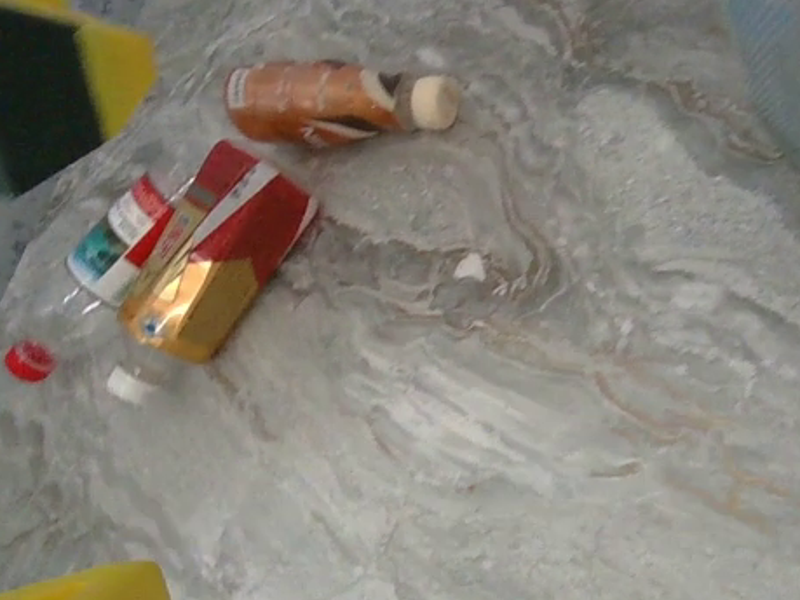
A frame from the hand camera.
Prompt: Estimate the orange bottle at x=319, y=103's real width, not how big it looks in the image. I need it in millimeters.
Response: approximately 51 millimeters

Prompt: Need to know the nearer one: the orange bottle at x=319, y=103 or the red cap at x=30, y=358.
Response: the orange bottle

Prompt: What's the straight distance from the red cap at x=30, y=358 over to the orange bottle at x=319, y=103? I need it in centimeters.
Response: approximately 30.0 centimeters

